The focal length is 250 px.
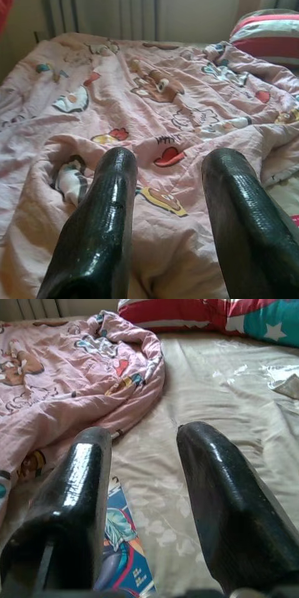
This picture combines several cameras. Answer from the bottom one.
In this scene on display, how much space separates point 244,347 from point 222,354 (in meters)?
0.086

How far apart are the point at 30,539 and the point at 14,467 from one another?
34.5cm

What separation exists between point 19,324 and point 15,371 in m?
0.520

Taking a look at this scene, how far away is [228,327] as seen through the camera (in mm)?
848

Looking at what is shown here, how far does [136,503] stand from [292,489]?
239mm

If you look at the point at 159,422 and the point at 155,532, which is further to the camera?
the point at 159,422

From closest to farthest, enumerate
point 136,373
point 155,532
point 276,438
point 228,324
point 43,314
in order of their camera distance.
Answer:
point 155,532, point 276,438, point 136,373, point 228,324, point 43,314

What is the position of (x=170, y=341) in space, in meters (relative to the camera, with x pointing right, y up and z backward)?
(0.074, 0.384, -0.881)

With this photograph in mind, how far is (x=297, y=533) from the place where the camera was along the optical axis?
70 mm

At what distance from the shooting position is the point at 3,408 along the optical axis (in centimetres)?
57.8

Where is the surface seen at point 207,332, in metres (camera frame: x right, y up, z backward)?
(0.213, 0.426, -0.909)

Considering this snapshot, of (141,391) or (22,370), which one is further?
(22,370)

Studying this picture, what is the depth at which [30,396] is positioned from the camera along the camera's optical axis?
0.612 metres

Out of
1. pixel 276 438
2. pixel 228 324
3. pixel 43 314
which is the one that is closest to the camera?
pixel 276 438

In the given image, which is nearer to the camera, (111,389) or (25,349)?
(111,389)

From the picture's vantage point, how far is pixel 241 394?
607 mm

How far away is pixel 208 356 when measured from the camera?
772 mm

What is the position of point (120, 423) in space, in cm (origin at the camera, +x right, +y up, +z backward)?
(-6.2, 5.1, -51.2)

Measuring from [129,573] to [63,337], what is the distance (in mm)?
878

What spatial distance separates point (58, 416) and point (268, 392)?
0.489 metres

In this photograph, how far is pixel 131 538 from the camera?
323mm

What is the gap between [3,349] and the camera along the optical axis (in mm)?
859

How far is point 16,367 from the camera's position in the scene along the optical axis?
0.750 metres
